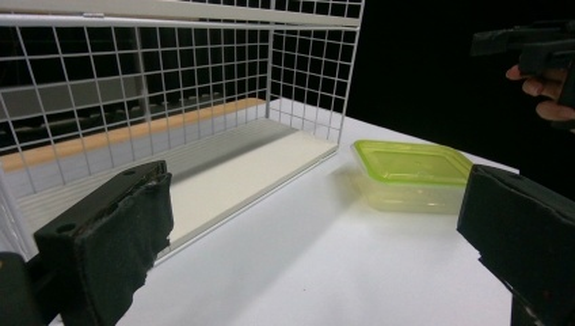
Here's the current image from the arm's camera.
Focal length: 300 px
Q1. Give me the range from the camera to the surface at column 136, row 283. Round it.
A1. I'd say 7 centimeters.

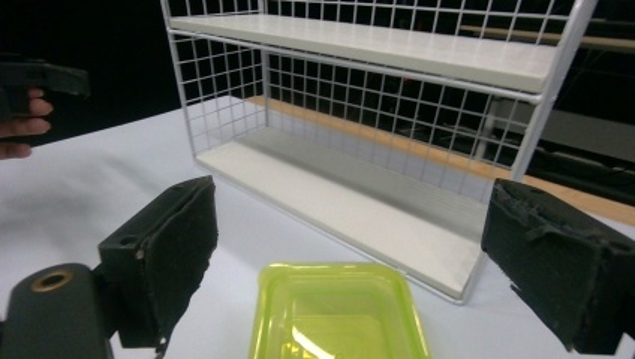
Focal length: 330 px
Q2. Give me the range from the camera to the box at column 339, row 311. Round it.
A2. I'd say 26 centimeters.

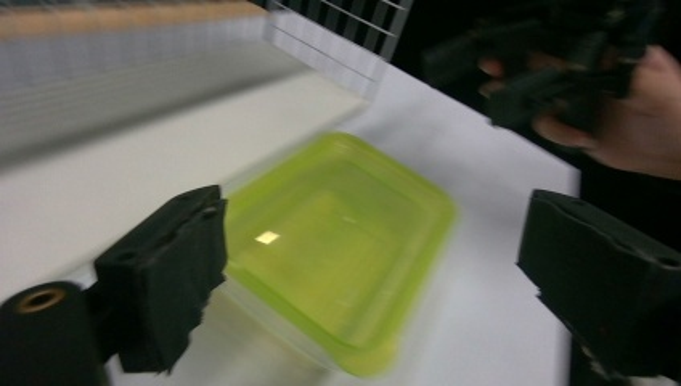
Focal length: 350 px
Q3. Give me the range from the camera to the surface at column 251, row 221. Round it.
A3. I'd say 23 centimeters.

